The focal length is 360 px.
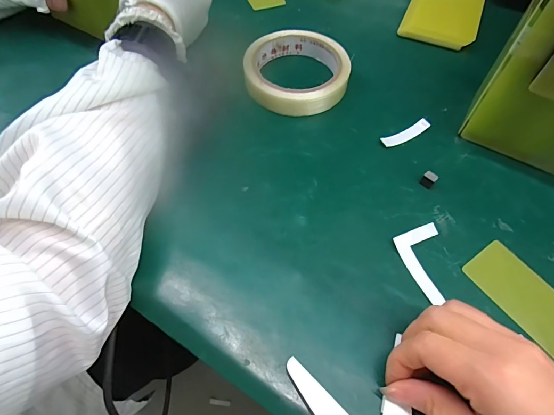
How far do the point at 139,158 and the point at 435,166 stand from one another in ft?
0.757

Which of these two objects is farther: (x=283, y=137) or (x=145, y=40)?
(x=283, y=137)

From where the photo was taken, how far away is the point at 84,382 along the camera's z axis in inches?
16.52

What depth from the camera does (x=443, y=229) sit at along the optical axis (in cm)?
27.3

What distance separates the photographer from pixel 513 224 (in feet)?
0.902

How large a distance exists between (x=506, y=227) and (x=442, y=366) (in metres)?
0.149

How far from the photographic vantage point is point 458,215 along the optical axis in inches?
11.01

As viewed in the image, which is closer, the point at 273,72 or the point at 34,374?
the point at 34,374

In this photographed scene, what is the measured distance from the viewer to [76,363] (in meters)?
0.199

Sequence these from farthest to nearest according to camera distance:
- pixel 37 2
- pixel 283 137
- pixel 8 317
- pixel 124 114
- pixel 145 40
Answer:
pixel 37 2 → pixel 283 137 → pixel 145 40 → pixel 124 114 → pixel 8 317

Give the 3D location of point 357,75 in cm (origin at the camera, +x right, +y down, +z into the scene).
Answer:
(7.9, -12.9, 35.7)

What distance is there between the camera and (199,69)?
0.338 meters

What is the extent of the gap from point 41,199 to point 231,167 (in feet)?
0.466

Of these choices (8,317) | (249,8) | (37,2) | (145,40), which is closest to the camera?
(8,317)

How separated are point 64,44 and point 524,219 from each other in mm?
462

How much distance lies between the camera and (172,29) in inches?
11.72

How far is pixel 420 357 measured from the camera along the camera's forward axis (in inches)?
7.31

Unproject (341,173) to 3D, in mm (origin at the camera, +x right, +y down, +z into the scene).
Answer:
(53, -28, 299)

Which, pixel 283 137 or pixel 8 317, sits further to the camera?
pixel 283 137

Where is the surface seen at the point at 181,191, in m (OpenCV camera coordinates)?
(-0.070, -0.012, 0.270)

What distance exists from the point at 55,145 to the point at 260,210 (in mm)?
139

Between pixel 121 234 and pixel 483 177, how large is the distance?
27.5cm

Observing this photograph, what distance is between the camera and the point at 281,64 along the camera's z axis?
376mm
